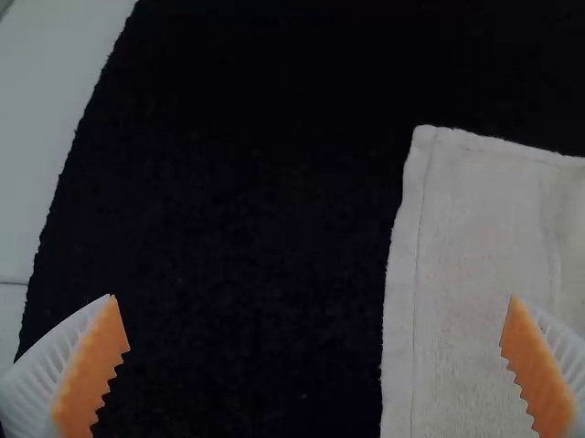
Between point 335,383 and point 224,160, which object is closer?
point 335,383

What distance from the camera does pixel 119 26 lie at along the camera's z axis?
352 mm

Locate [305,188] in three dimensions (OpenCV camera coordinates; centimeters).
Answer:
(-0.7, -2.0, 26.0)

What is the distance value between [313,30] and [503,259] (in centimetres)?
20.1

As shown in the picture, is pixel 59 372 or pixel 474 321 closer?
pixel 59 372

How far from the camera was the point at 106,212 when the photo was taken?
257 millimetres

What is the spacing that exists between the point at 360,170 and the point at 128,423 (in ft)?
0.58

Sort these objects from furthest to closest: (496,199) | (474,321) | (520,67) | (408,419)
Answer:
(520,67) → (496,199) → (474,321) → (408,419)

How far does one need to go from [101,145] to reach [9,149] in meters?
0.09

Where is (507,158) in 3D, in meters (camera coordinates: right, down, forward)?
(0.108, -0.040, 0.268)

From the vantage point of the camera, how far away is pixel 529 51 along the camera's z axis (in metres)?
0.32

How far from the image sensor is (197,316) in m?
0.23

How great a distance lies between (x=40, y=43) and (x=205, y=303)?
310mm

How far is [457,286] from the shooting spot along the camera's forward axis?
0.23 meters

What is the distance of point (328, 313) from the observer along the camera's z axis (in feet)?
0.74

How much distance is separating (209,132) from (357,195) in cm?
9.4

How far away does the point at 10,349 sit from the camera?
0.759 ft

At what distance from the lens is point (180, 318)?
226mm

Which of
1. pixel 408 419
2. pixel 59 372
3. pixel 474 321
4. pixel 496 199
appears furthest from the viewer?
pixel 496 199

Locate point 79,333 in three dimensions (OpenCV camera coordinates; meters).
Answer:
(-0.056, 0.025, 0.103)

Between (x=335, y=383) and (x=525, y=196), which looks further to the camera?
(x=525, y=196)

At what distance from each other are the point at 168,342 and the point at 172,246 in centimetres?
5.1

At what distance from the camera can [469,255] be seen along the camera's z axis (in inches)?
9.40
